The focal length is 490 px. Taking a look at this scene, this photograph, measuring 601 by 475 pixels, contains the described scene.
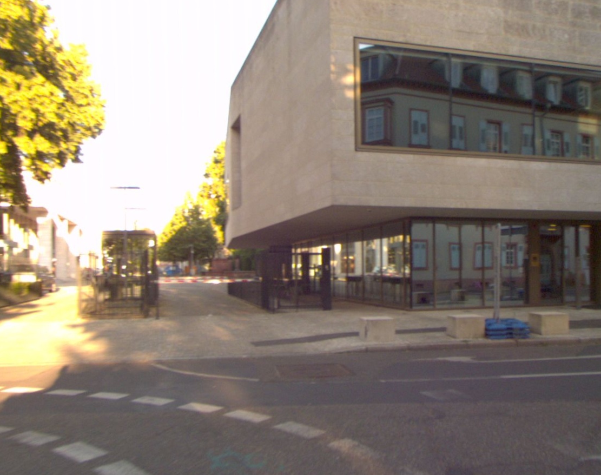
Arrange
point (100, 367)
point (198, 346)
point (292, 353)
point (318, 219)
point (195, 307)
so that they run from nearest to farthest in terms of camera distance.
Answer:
point (100, 367), point (292, 353), point (198, 346), point (318, 219), point (195, 307)

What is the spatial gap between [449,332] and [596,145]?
28.1 m

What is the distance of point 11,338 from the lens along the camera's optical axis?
482 inches

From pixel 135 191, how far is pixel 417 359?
14.0 m

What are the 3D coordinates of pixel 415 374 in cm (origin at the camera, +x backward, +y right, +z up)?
(-802, 192, -228)

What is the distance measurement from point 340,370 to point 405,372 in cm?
112

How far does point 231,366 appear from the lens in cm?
893

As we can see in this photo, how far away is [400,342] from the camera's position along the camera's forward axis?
11.0 m

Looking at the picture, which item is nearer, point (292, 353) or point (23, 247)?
point (292, 353)

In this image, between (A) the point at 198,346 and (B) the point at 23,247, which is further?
(B) the point at 23,247

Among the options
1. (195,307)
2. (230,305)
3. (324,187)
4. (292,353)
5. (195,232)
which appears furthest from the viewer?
(195,232)

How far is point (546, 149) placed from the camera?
3063cm

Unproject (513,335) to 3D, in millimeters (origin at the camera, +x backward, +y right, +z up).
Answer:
(-10248, 4526, -2064)

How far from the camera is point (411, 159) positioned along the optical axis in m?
12.9

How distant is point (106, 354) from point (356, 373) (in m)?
5.45

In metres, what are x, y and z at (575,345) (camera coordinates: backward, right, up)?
(-10.39, 5.92, -2.32)

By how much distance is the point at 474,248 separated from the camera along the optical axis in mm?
33644

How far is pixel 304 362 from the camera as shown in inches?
366

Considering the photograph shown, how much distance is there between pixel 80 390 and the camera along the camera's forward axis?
7.18m

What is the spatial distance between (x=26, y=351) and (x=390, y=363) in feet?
25.7

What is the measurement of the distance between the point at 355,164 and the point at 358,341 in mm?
4357

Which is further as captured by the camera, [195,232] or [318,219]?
[195,232]

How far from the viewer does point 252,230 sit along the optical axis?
20644mm
